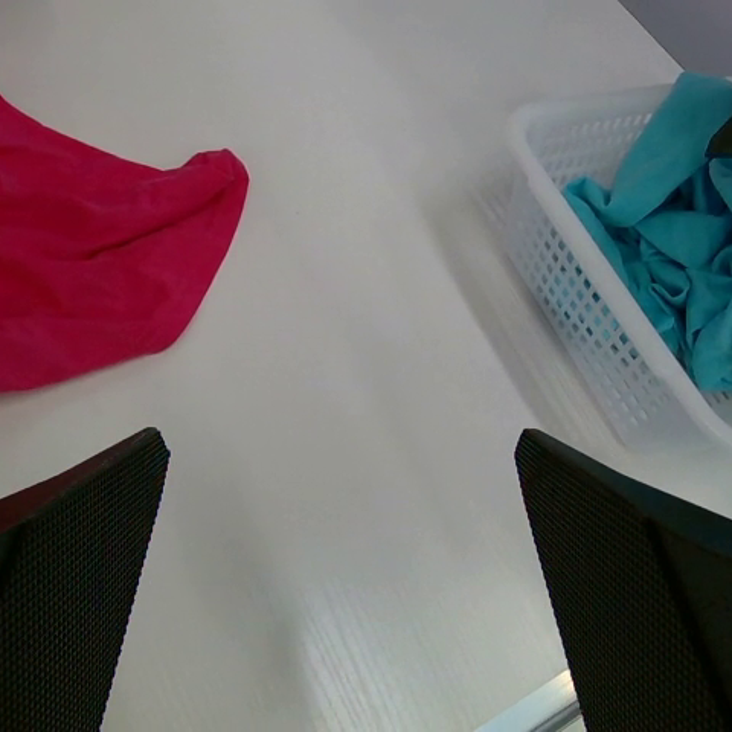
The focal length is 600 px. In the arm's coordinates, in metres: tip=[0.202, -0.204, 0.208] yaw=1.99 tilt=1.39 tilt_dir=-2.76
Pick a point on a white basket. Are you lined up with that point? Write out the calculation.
White basket: at (566, 141)
Going straight down, the gripper lands at: (269, 588)
Gap right in the picture ≈ 0.178 m
Gap up in the picture ≈ 0.295 m
Picture right, in the arm's axes = (cos(yaw), sin(yaw)) = (cos(1.99), sin(1.99)) = (-0.407, 0.913)
Picture up, in the arm's axes = (-sin(yaw), cos(yaw)) = (-0.913, -0.407)
Move = gap right * picture right + gap up * picture up = 0.178 * (-0.407, 0.913) + 0.295 * (-0.913, -0.407) = (-0.342, 0.042) m
New position = tip + move = (0.202, -0.204) + (-0.342, 0.042) = (-0.140, -0.162) m
Length of the move = sqrt((-0.342)^2 + 0.042^2) = 0.345 m
Lined up (within 0.02 m)? 0.345 >= 0.02, so no
